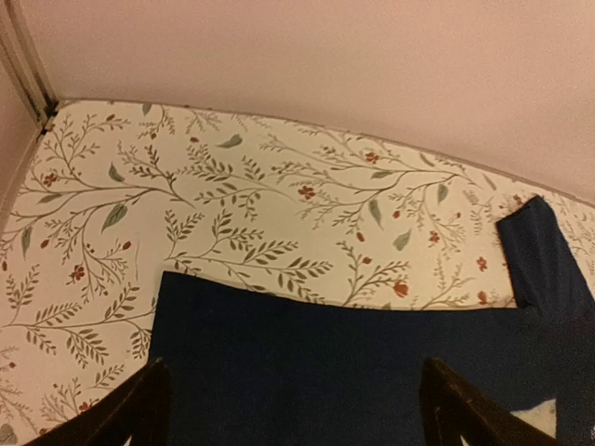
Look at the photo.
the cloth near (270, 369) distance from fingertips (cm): 14.7
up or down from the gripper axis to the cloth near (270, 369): down
